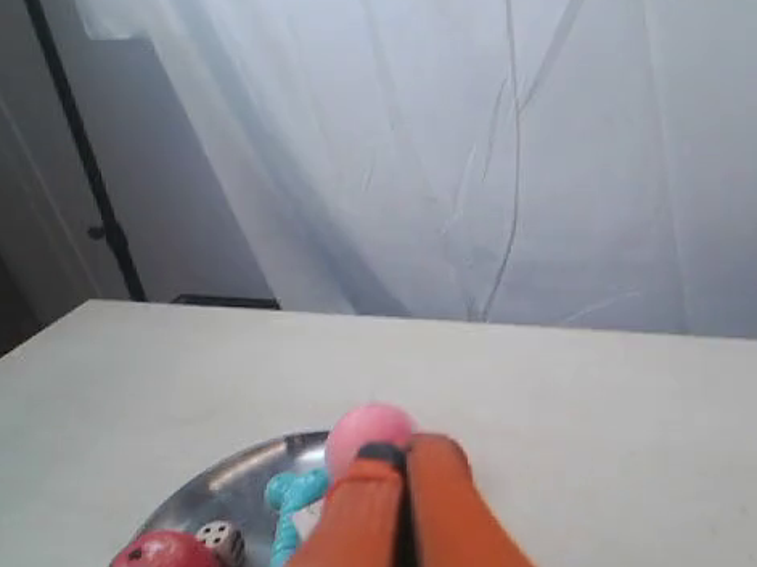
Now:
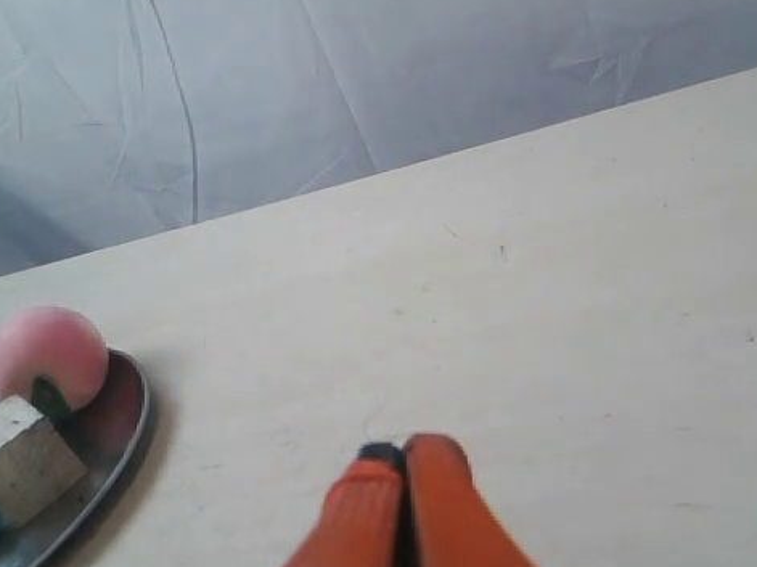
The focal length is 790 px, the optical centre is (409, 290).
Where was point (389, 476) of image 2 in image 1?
on the gripper
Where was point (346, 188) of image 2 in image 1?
[659, 343]
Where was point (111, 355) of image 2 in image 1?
hidden
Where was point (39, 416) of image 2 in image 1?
hidden
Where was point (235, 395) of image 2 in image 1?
[533, 551]
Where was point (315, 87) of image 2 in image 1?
[646, 223]
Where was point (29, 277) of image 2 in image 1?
[348, 327]
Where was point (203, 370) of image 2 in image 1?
[503, 506]
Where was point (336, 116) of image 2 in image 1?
[658, 252]
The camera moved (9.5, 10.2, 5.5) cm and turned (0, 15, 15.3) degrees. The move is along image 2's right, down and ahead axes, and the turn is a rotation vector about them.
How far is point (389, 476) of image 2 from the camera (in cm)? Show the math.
Same point in image 1: it moves with the camera, so can't triangulate
Estimated depth ~ 10.1 cm
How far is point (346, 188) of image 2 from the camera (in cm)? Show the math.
Same point in image 1: (659, 343)
Lens distortion: small
Without the rotation = (659, 343) rotated by (0, -15, -15.3) degrees = (451, 303)
Parallax in y = 303 - 188 = 115 px
Pixels from centre = 303 - 290 = 13 px
Depth = (focal length * move down - pixels from centre * move ahead) / parallax = (790 * 10.2 - 13 * 5.5) / 115 = (8058 - 71.5) / 115 = 7986.5 / 115 = 69.4 cm
